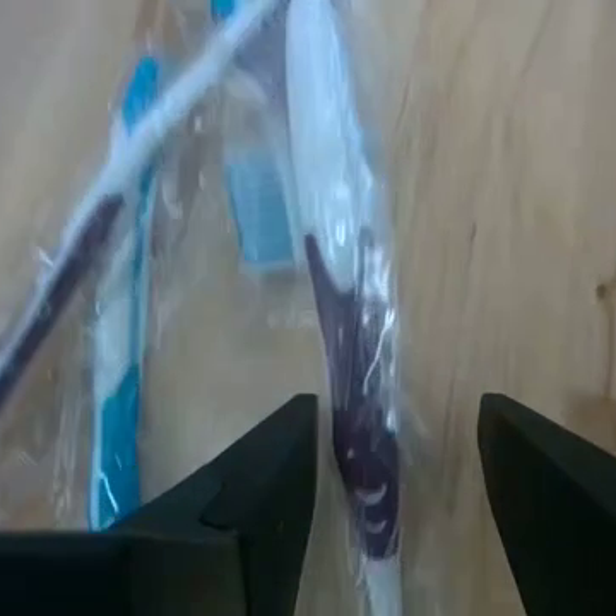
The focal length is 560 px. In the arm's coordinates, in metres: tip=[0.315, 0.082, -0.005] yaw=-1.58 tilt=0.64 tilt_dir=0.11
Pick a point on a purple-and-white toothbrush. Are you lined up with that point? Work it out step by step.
Purple-and-white toothbrush: pixel (346, 343)
Spot straight below the gripper: (409, 413)
Offset right in the picture ≈ -0.013 m
Offset up in the picture ≈ 0.015 m
Picture right, in the arm's axes = (cos(yaw), sin(yaw)) = (cos(-1.58), sin(-1.58)) = (-0.009, -1.000)
Picture up, in the arm's axes = (-sin(yaw), cos(yaw)) = (1.000, -0.009)
Move = offset right × picture right + offset up × picture up = -0.013 × (-0.009, -1.000) + 0.015 × (1.000, -0.009) = (0.015, 0.013) m
Goal = tip + move = (0.315, 0.082) + (0.015, 0.013) = (0.330, 0.095) m
Distance to move = √(0.015² + 0.013²) = 0.01985 m
Lined up (within 0.02 m)? 0.01985 < 0.02, so yes
